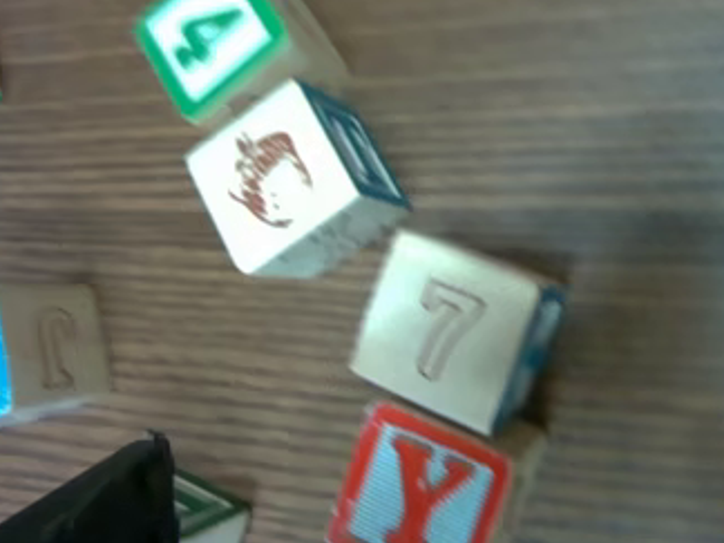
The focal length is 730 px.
The surface at (x=465, y=401) lies at roughly 5.2 in from the camera.
The surface at (x=79, y=81) is more remote from the camera than the surface at (x=606, y=345) by 2.6 in.
Seen from the camera, of the surface at (x=220, y=242) and the surface at (x=687, y=101) the further one is the surface at (x=220, y=242).
Of the surface at (x=23, y=421) and the surface at (x=615, y=508), the one nearer the lens is the surface at (x=615, y=508).
